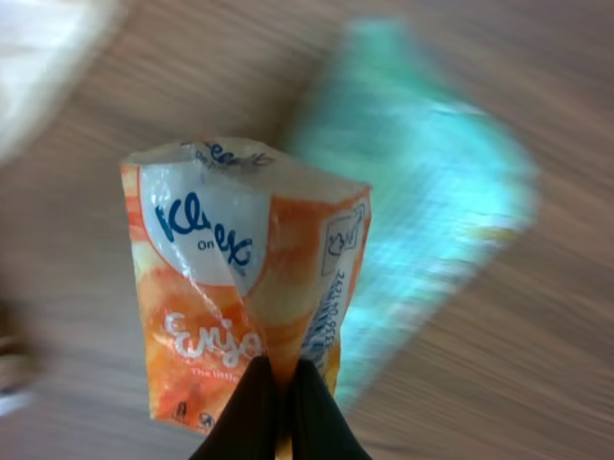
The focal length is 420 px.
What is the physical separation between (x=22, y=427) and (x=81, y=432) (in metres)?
0.03

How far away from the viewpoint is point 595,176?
159 mm

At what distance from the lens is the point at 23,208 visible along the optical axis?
0.531ft

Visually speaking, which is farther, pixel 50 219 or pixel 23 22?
pixel 50 219

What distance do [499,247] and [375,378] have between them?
0.247ft

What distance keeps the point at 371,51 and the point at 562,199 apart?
91 millimetres

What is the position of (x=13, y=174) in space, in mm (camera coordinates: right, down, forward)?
(-117, -22, 158)

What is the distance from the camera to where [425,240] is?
0.17 m

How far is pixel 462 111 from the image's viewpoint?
153 mm

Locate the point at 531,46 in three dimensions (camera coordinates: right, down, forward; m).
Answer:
(0.078, -0.064, 0.147)

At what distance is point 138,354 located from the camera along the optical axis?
0.18 meters

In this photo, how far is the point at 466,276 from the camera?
16.9 centimetres

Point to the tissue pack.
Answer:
(247, 294)

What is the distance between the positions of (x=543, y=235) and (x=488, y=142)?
4.4 cm

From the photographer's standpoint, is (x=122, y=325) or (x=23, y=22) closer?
(x=23, y=22)

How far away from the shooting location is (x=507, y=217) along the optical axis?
0.16m

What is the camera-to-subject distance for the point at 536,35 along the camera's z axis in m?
0.15

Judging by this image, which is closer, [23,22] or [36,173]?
[23,22]
